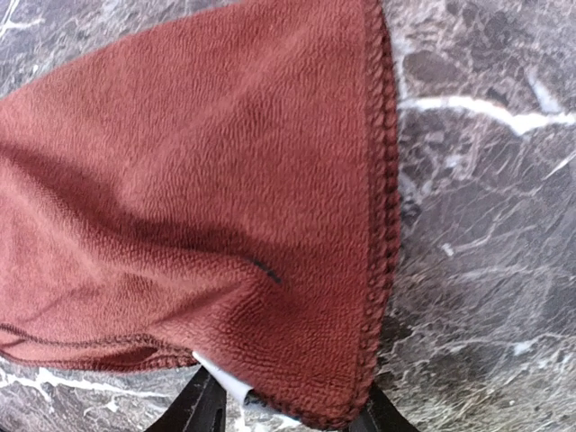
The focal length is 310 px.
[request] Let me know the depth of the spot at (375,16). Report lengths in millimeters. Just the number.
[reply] 78
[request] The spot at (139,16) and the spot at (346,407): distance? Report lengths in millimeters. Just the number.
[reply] 151
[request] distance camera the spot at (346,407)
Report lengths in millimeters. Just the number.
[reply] 73
